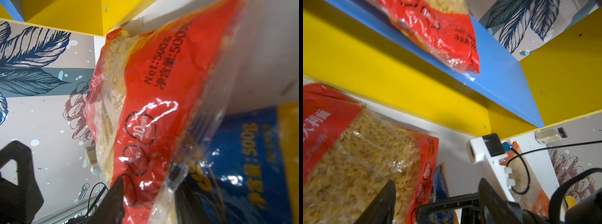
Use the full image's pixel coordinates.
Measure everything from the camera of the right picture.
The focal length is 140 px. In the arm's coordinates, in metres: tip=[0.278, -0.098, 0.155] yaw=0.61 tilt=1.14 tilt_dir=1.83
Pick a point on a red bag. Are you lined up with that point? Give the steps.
Red bag: at (327, 156)
Going straight down, the gripper lands at: (376, 190)
Error right in the image ~ -0.068 m
Error up in the image ~ 0.023 m
Image right, in the arm's axes = (cos(yaw), sin(yaw)) = (cos(0.61), sin(0.61)) = (0.820, 0.573)
Image up, in the arm's axes = (-sin(yaw), cos(yaw)) = (-0.573, 0.820)
Move = error right * image right + error up * image up = -0.068 * (0.820, 0.573) + 0.023 * (-0.573, 0.820) = (-0.069, -0.020) m
Target = tip + move = (0.278, -0.098) + (-0.069, -0.020) = (0.209, -0.118) m
Length of the move = sqrt((-0.069)**2 + (-0.020)**2) = 0.072 m
Lined up (within 0.02 m)? 0.072 >= 0.02, so no
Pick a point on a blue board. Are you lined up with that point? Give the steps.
Blue board: at (505, 83)
Going straight down, the gripper lands at: (376, 190)
Error right in the image ~ 0.163 m
Error up in the image ~ 0.168 m
Image right, in the arm's axes = (cos(yaw), sin(yaw)) = (cos(0.61), sin(0.61)) = (0.820, 0.573)
Image up, in the arm's axes = (-sin(yaw), cos(yaw)) = (-0.573, 0.820)
Move = error right * image right + error up * image up = 0.163 * (0.820, 0.573) + 0.168 * (-0.573, 0.820) = (0.037, 0.231) m
Target = tip + move = (0.278, -0.098) + (0.037, 0.231) = (0.315, 0.133) m
Length of the move = sqrt(0.037**2 + 0.231**2) = 0.234 m
Lined up (within 0.02 m)? 0.234 >= 0.02, so no
